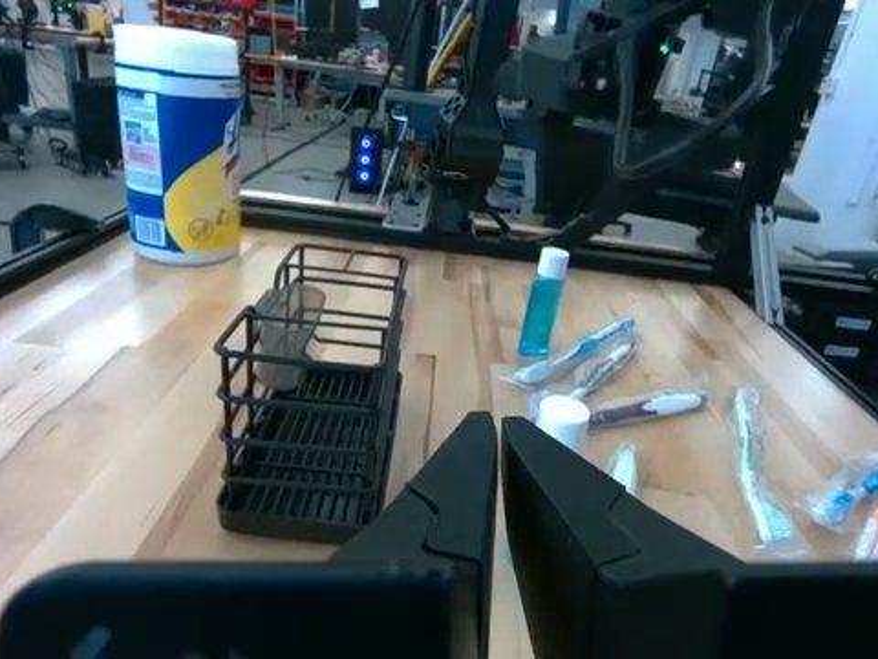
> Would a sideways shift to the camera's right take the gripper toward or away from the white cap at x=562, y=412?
toward
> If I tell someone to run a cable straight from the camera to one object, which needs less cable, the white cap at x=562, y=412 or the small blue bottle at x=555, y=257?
the white cap
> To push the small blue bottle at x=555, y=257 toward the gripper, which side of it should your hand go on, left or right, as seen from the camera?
right
